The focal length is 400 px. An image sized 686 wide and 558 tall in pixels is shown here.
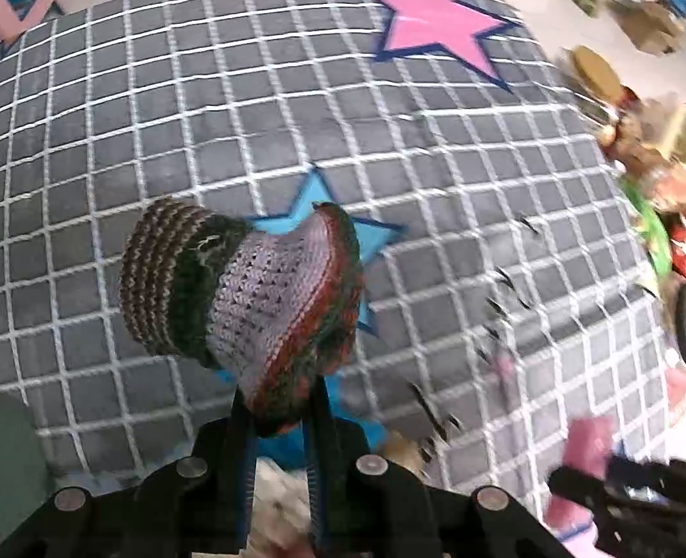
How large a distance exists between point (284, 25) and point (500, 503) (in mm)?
321

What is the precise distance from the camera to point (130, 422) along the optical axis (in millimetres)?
174

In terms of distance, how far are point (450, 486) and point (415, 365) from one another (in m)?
0.074

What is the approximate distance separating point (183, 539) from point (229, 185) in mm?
196

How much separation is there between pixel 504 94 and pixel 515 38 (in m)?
0.101

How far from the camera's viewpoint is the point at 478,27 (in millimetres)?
311

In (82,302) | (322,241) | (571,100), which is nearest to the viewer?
(322,241)

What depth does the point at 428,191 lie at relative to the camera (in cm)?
24.4

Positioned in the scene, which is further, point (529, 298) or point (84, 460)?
point (529, 298)

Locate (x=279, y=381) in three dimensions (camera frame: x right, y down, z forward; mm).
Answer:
(-15, 25, 93)

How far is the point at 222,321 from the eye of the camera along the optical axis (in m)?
0.102

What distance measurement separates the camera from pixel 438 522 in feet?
0.224

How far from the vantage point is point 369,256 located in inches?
8.85

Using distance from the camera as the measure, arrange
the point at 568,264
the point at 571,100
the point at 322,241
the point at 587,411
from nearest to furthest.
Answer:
the point at 322,241 → the point at 587,411 → the point at 568,264 → the point at 571,100

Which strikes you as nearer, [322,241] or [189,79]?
[322,241]

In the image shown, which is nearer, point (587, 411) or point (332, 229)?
point (332, 229)

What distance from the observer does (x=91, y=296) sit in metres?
0.187

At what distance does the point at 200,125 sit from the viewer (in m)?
0.227

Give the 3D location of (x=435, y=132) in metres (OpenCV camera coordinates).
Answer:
(0.067, -0.101, 0.259)

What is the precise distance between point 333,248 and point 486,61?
30.2cm

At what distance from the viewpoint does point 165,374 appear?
185mm

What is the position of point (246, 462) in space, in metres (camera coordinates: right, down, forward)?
(-0.020, 0.041, 0.080)

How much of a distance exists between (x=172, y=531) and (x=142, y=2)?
1.195 feet
